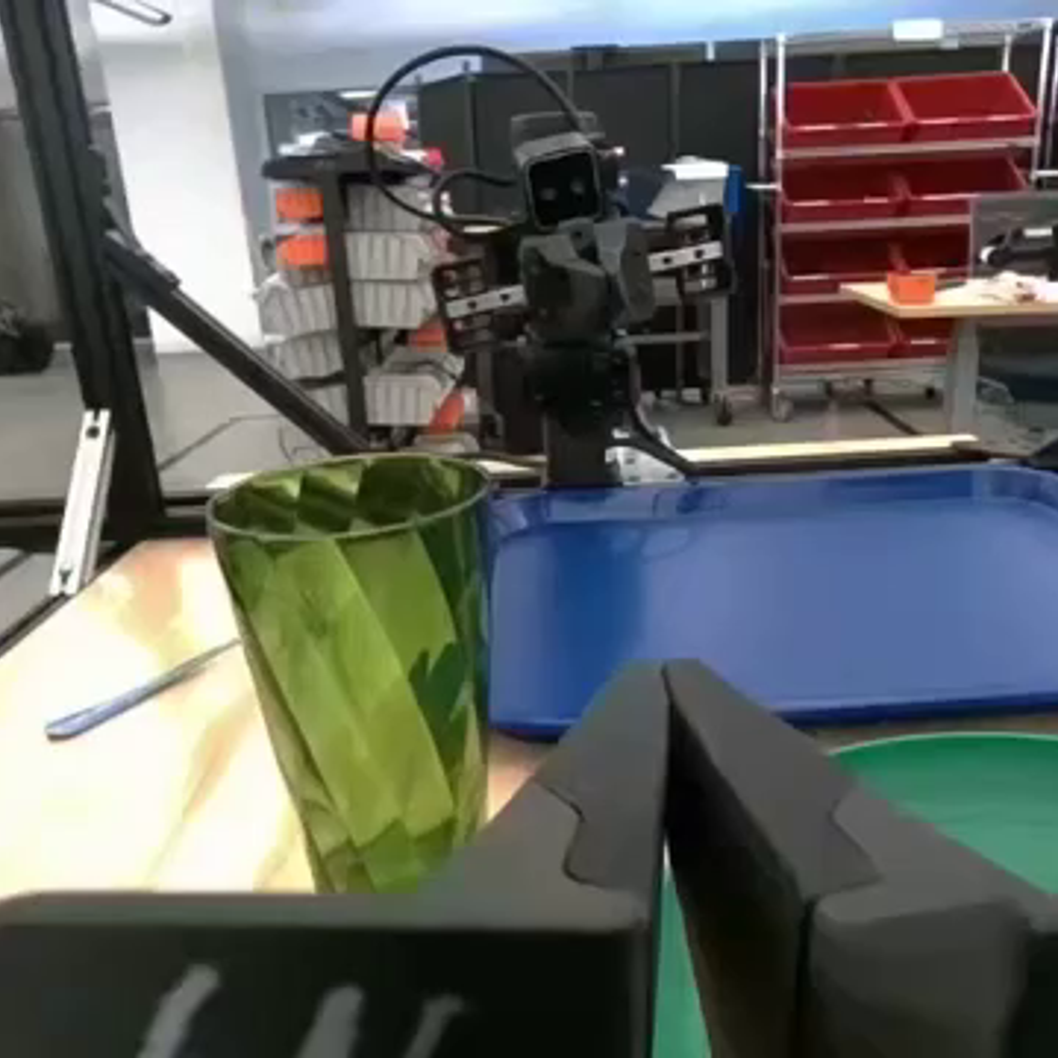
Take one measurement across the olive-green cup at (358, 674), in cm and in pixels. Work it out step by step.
Actual span ≈ 6.7 cm
Opposite edges: (254, 674), (486, 674)
Apparent span = 486 - 254 = 232 px
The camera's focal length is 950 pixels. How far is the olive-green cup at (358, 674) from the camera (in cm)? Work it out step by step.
Distance from the camera = focal length × actual span / apparent span = 950 × 6.7 / 232 = 27.4 cm
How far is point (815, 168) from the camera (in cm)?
381.5
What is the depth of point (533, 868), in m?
0.06
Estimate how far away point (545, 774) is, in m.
0.08
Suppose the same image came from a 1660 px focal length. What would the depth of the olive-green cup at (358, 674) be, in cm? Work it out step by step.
Distance from the camera = focal length × actual span / apparent span = 1660 × 6.7 / 232 = 47.9 cm
